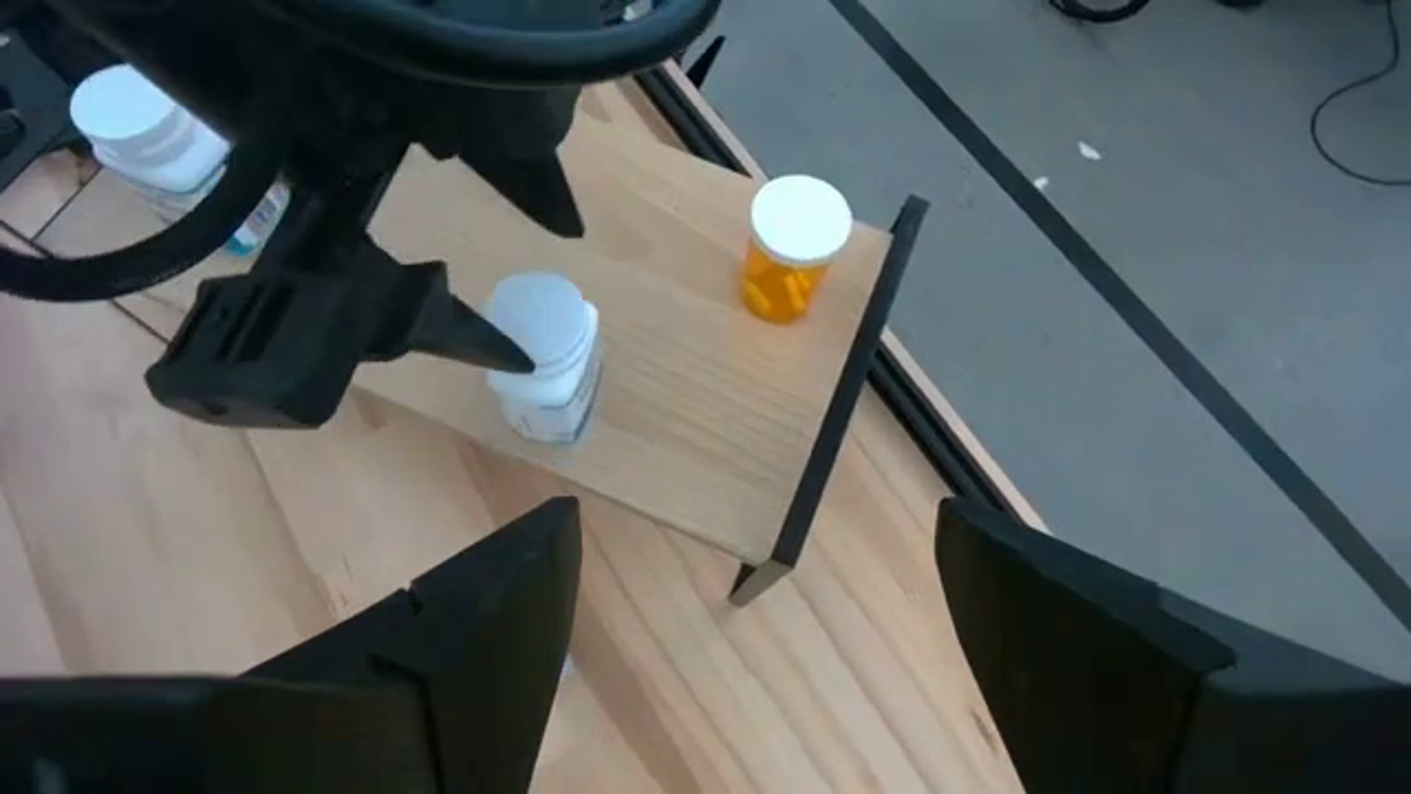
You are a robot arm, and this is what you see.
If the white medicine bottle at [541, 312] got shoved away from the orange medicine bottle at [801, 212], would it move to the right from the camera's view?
no
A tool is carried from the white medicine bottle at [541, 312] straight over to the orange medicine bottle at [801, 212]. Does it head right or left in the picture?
right
